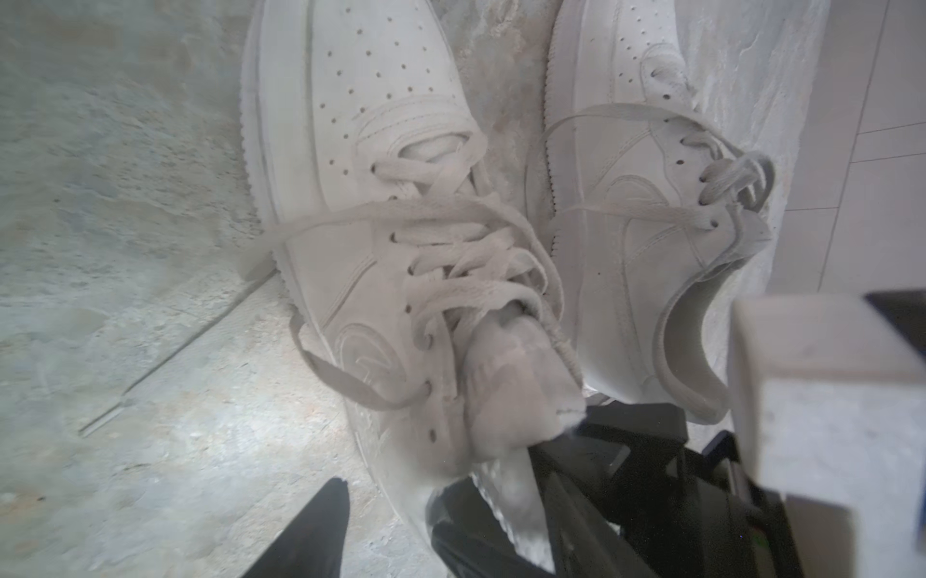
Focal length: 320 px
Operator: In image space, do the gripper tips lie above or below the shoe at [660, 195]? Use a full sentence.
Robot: In the camera image, the gripper tips are below the shoe at [660, 195].
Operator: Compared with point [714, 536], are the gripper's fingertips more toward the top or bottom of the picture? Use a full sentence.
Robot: The gripper's fingertips are nearer the top of the picture than point [714, 536].
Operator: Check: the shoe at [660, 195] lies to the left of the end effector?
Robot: nope
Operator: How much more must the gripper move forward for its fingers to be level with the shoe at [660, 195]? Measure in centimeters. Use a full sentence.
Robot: Looking down the gripper's axis, the fingertips are behind the shoe at [660, 195] by 11.8 cm.
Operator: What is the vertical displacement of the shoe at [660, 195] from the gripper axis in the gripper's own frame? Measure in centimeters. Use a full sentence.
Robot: Relative to where the jaws point in the wrist view, the shoe at [660, 195] is 5.8 cm up.
